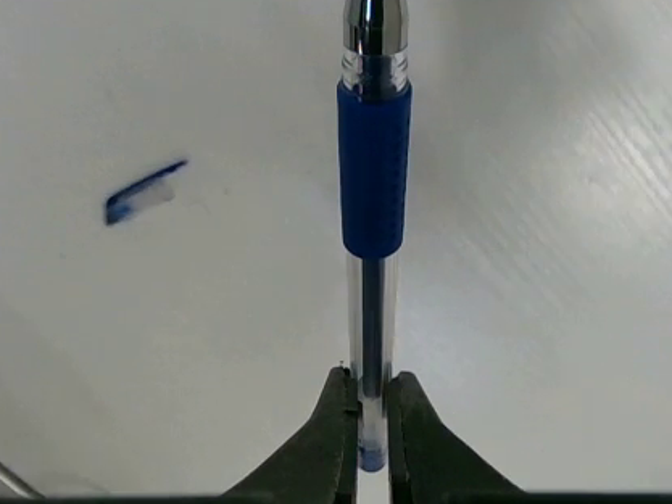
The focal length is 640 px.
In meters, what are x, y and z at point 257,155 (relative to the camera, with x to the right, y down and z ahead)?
(-0.033, -0.041, 0.277)

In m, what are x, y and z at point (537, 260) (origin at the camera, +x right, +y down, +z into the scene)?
(0.086, 0.003, 0.264)

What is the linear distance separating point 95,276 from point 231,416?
98 millimetres

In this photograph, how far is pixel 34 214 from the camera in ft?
1.032

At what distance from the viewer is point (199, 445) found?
34.5 centimetres

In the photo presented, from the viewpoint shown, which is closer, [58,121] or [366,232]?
[366,232]

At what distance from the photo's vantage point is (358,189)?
0.096 meters

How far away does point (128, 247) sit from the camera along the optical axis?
1.013 ft

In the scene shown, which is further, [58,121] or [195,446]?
[195,446]

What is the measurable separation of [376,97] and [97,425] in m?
0.326

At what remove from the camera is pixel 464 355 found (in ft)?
0.945

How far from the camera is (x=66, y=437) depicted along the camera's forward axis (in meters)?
0.365

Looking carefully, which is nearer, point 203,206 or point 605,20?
point 605,20

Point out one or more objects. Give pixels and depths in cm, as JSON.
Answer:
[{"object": "blue pen", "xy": [376, 189], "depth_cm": 9.5}]

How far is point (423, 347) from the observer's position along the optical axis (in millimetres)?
292

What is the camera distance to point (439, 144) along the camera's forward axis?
10.07 inches

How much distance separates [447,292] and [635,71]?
0.116 m

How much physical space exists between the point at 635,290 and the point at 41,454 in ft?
1.104
